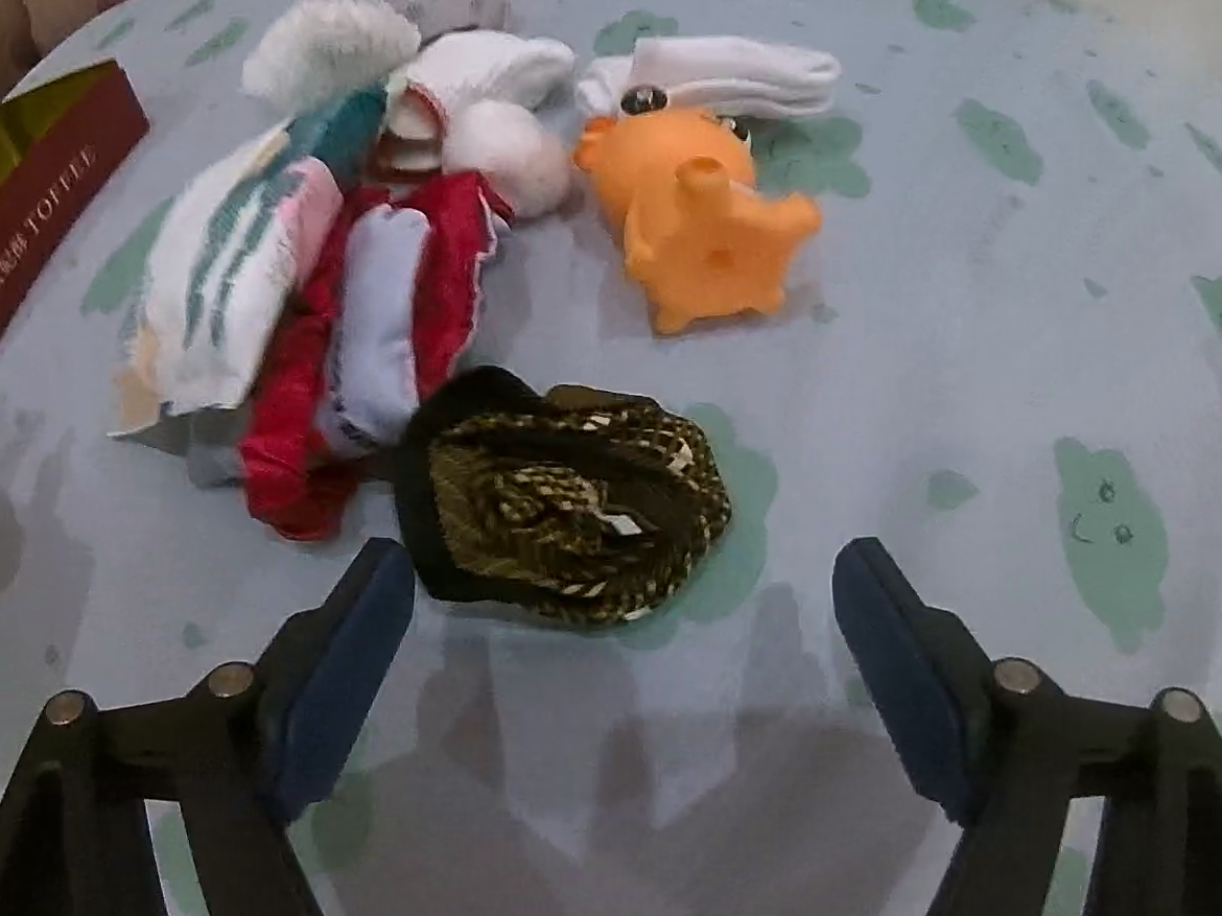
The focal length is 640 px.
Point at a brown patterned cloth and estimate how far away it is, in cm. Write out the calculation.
Location: (573, 502)
Edge pixels: (393, 468), (720, 533)
Size in the image = √((720 - 393)² + (533 - 468)²) = 333 px
True size ≈ 7.3 cm
Depth = focal length × true size / size in the image = 640 × 7.3 / 333 = 14.0 cm
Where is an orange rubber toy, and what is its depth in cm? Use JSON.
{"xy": [707, 248], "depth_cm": 15.5}
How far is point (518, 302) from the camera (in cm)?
19.0
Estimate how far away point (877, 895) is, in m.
0.097
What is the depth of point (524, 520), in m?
0.126
